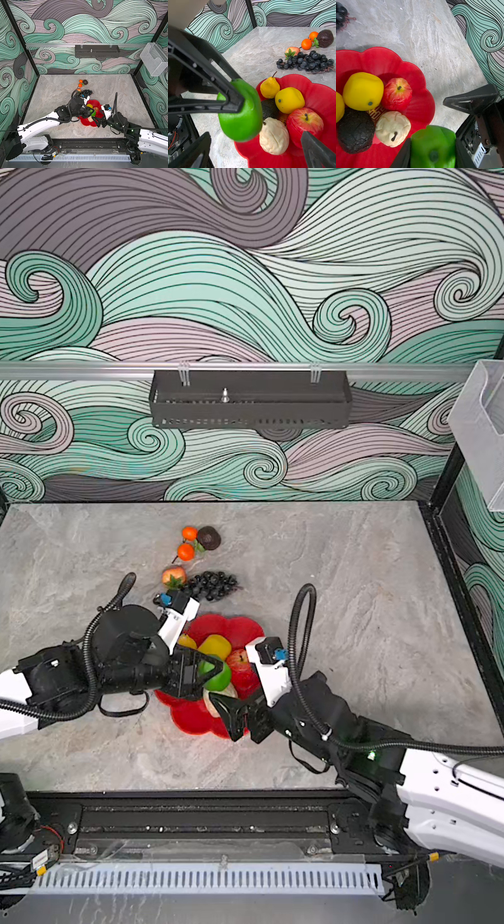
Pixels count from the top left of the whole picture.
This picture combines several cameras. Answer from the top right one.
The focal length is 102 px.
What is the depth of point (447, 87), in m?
0.389
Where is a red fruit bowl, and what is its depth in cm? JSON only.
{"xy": [376, 59], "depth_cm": 23.9}
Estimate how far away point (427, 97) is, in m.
0.277
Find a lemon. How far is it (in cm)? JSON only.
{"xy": [363, 90], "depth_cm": 17.3}
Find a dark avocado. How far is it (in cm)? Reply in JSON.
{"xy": [355, 131], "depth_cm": 17.0}
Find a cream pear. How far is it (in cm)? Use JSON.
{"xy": [392, 127], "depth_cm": 17.1}
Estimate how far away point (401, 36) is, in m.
0.337
